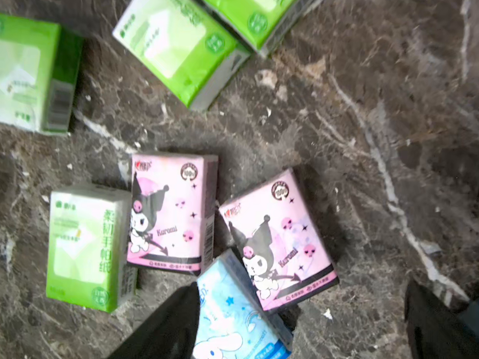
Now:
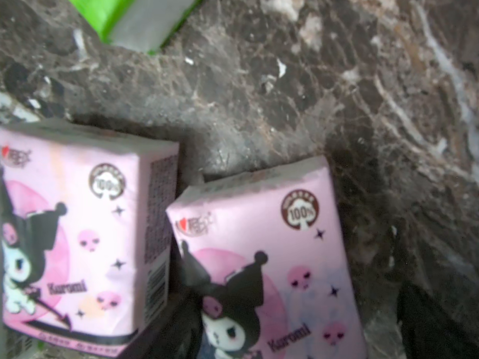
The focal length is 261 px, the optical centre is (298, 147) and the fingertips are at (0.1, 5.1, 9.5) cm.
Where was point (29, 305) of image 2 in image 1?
[145, 245]
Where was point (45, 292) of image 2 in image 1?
[155, 235]
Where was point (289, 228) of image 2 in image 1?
[277, 200]
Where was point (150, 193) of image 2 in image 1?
[207, 178]
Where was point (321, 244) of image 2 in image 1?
[293, 205]
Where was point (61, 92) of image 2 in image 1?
[152, 136]
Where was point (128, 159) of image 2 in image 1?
[198, 160]
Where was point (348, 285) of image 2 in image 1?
[311, 224]
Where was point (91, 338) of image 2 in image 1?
[178, 260]
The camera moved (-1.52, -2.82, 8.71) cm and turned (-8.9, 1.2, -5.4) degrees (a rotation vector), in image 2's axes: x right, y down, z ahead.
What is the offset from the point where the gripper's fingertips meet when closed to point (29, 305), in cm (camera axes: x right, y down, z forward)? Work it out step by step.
Same point in image 1: (145, 245)
Lens distortion: small
Without the rotation = (145, 245) rotated by (8.9, -1.2, 5.4) degrees = (137, 188)
Parallax in y = 188 − 305 = -117 px
Pixels from centre = 188 − 147 = 41 px
Depth = (focal length × move down − pixels from centre × move ahead) / parallax = (261 × (-2.82) − 41 × 8.71) / (-117) = (-736.02 − 357.11) / (-117) = -1093.13 / (-117) = 9.3 cm
Right of the camera ≈ -9.7 cm
Down from the camera ≈ 5.3 cm
Offset = (right, down, depth) − fingertips = (-9.7, 5.3, 9.3) − (0.1, 5.1, 9.5) = (-9.8, 0.2, -0.2) cm
Between the fingers? no
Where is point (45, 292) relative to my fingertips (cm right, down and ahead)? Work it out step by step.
Same point in image 1: (155, 235)
Lens distortion: small
Without the rotation = (155, 235) rotated by (8.9, -1.2, 5.4) degrees = (147, 179)
Parallax in y = 179 − 292 = -113 px
Pixels from centre = 179 − 147 = 32 px
Depth = (focal length × move down − pixels from centre × move ahead) / parallax = (261 × (-2.82) − 32 × 8.71) / (-113) = (-736.02 − 278.72) / (-113) = -1014.74 / (-113) = 9.0 cm
Right of the camera ≈ -8.8 cm
Down from the camera ≈ 4.7 cm
Offset = (right, down, depth) − fingertips = (-8.8, 4.7, 9.0) − (0.1, 5.1, 9.5) = (-8.9, -0.4, -0.5) cm
Between the fingers? no
